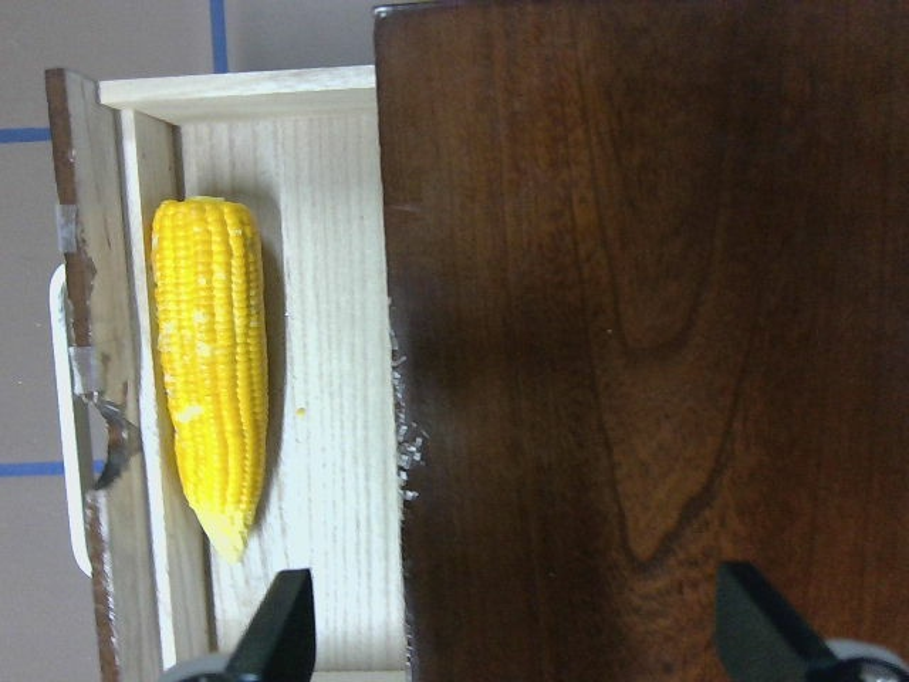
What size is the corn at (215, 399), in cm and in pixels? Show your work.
Physical span: about 19.6 cm
Edge pixels: (203, 198), (225, 559)
Span in pixels = sqrt((225 - 203)^2 + (559 - 198)^2) = 362 px
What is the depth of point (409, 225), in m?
0.257
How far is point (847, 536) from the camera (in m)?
0.269
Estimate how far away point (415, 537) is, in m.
0.269
